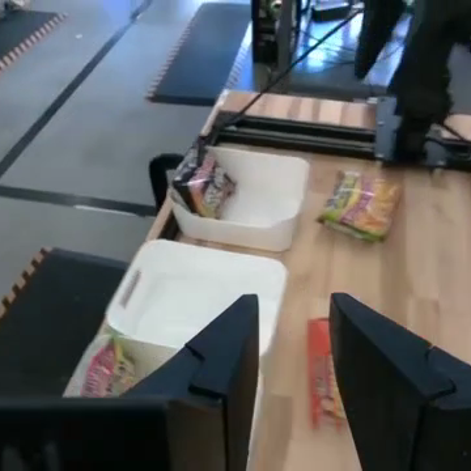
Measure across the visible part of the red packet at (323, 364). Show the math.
True size ≈ 11.6 cm
Edges: (319, 320), (328, 418)
Apparent size = √((328 − 319)² + (418 − 320)²) = 98 px
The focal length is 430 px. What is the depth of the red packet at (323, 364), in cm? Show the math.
Depth = focal length × true size ÷ apparent size = 430 × 11.6 ÷ 98 = 50.9 cm
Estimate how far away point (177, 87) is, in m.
2.701
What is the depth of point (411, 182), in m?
0.759
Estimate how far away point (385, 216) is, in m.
0.656
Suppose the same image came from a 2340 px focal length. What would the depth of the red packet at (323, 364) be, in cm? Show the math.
Depth = focal length × true size ÷ apparent size = 2340 × 11.6 ÷ 98 = 277.0 cm
